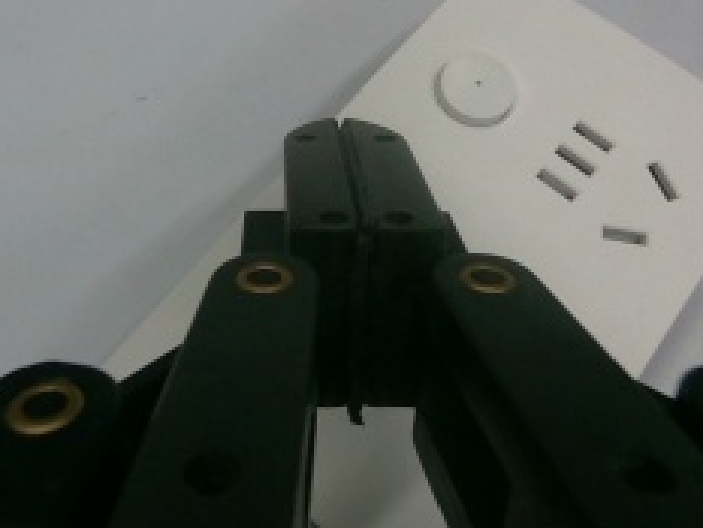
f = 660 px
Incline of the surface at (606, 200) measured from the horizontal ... 0°
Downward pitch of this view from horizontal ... 72°
